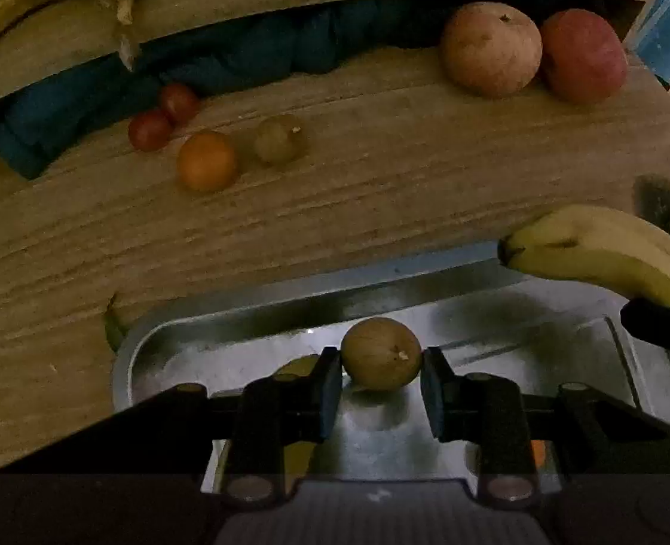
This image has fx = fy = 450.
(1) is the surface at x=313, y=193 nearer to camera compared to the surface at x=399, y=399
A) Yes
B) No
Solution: B) No
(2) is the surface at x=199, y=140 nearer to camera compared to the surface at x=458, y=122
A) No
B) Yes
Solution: B) Yes
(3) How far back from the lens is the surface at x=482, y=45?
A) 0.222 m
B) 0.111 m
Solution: A) 0.222 m
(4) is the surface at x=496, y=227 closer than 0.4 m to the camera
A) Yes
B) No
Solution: A) Yes
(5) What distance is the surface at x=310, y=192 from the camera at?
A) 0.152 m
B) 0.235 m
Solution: B) 0.235 m
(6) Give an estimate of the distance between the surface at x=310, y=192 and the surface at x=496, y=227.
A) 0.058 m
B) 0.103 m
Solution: B) 0.103 m
